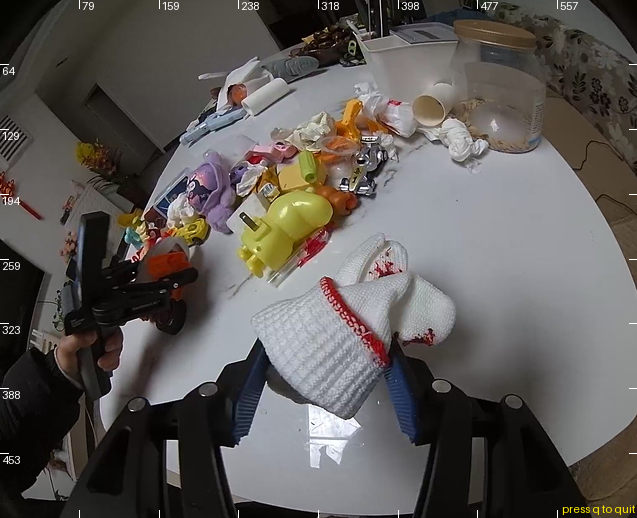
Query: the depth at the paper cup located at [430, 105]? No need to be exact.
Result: 23 centimeters.
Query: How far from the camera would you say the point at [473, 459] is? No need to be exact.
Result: 11 centimeters.
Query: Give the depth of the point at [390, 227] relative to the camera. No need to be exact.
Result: 23 centimeters.
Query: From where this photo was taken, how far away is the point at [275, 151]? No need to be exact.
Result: 31 centimeters.
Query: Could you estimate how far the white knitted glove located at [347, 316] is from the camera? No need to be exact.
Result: 9 centimeters.
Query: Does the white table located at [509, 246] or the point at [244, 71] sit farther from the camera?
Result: The point at [244, 71].
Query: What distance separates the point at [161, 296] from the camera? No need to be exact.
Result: 22 centimeters.
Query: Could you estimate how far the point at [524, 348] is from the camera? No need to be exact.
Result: 13 centimeters.
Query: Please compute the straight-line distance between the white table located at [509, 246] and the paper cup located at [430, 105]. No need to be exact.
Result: 17 centimeters.
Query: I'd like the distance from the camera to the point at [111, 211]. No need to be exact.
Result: 209 centimeters.
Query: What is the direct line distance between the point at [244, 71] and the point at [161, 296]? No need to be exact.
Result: 57 centimeters.
